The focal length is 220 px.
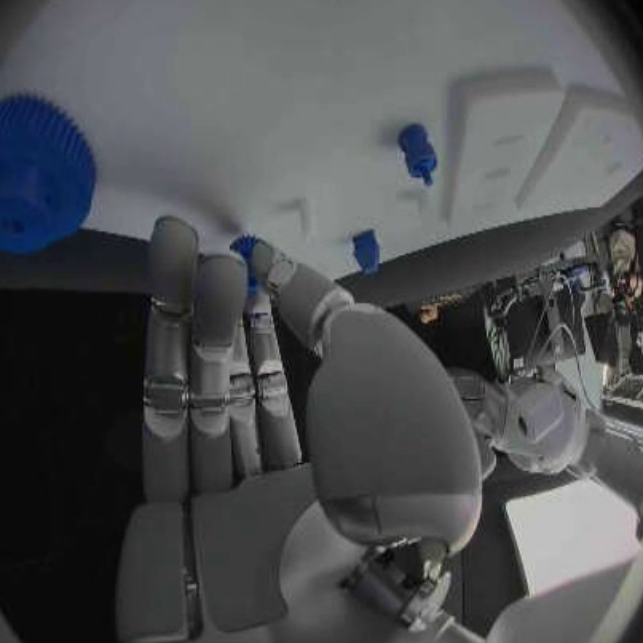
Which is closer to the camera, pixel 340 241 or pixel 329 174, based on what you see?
pixel 329 174

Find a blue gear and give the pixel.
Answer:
(26,173)

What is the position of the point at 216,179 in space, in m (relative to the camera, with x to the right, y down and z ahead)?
(-0.046, -0.053, 0.082)

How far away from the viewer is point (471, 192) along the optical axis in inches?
4.50

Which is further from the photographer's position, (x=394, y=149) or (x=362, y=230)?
(x=362, y=230)

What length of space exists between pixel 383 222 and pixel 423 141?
0.263 feet

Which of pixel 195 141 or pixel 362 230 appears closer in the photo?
pixel 195 141

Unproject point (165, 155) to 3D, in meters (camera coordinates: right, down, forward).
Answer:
(-0.058, -0.053, 0.060)

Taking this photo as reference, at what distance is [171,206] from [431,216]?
0.176 metres

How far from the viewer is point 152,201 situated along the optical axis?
7.7 cm

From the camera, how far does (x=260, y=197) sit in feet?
0.338

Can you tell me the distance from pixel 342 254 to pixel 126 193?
0.562ft

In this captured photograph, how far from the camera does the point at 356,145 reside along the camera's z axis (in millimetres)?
85

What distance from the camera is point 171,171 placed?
6.8 cm

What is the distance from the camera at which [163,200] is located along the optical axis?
0.079 meters

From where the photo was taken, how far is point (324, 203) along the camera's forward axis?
0.398 feet

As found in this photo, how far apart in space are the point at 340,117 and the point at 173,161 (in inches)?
2.64

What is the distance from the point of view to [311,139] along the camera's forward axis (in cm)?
7.8
